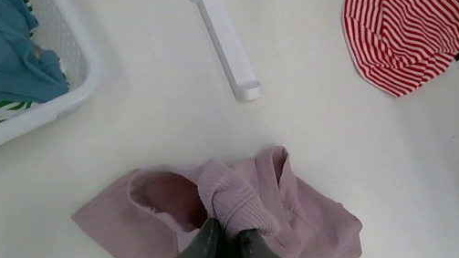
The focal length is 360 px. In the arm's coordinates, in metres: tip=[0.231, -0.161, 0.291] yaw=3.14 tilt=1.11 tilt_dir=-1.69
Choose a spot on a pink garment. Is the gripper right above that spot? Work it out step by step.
Pink garment: at (149, 214)
Where the gripper would land: (232, 228)
Offset right in the picture ≈ -0.038 m
Offset up in the picture ≈ 0.039 m
Picture right, in the arm's axes = (cos(yaw), sin(yaw)) = (cos(3.14), sin(3.14)) = (-1.000, 0.002)
Picture up, in the arm's axes = (-sin(yaw), cos(yaw)) = (-0.002, -1.000)
Move = offset right * picture right + offset up * picture up = -0.038 * (-1.000, 0.002) + 0.039 * (-0.002, -1.000) = (0.038, -0.039) m
Target = tip + move = (0.231, -0.161) + (0.038, -0.039) = (0.269, -0.200) m
Distance to move = sqrt(0.038^2 + (-0.039)^2) = 0.054 m
Lined up (within 0.02 m)? 0.054 >= 0.02, so no
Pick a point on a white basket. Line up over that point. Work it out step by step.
White basket: at (62, 33)
Where the gripper would land: (232, 228)
Offset right in the picture ≈ -0.135 m
Offset up in the picture ≈ 0.212 m
Picture right, in the arm's axes = (cos(yaw), sin(yaw)) = (cos(3.14), sin(3.14)) = (-1.000, 0.002)
Picture up, in the arm's axes = (-sin(yaw), cos(yaw)) = (-0.002, -1.000)
Move = offset right * picture right + offset up * picture up = -0.135 * (-1.000, 0.002) + 0.212 * (-0.002, -1.000) = (0.135, -0.212) m
Target = tip + move = (0.231, -0.161) + (0.135, -0.212) = (0.366, -0.373) m
Distance to move = sqrt(0.135^2 + (-0.212)^2) = 0.251 m
Already lined up (within 0.02 m)? 0.251 >= 0.02, so no
